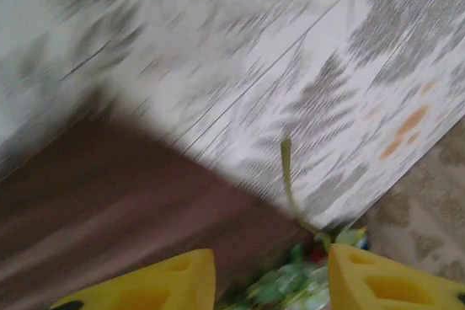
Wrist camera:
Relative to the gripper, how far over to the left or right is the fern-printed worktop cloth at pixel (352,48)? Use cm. Right 4.5 cm.
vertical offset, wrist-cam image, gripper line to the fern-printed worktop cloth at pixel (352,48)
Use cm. Up 4.1 cm.
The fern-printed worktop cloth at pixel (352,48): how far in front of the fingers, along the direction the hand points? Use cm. Roughly 10.6 cm.
